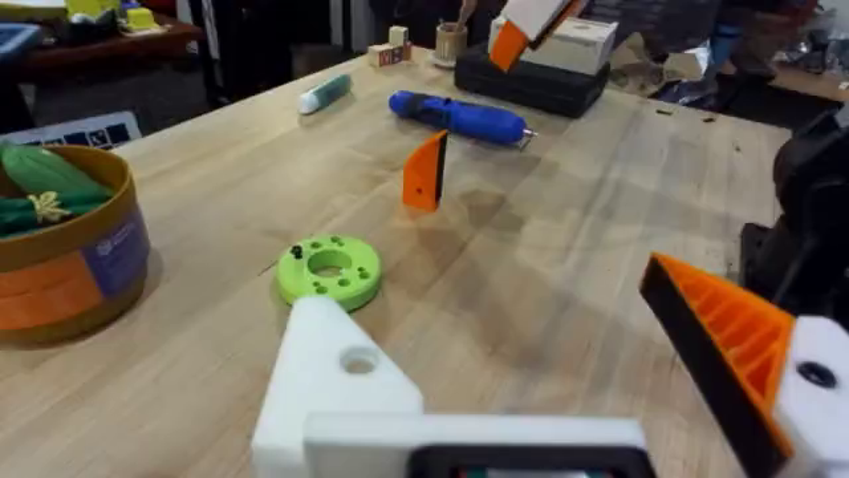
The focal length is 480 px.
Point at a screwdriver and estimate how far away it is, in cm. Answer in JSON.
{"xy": [487, 124], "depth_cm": 65.8}
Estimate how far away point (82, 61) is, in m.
1.247
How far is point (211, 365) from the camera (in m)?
0.346
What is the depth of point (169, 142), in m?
0.625
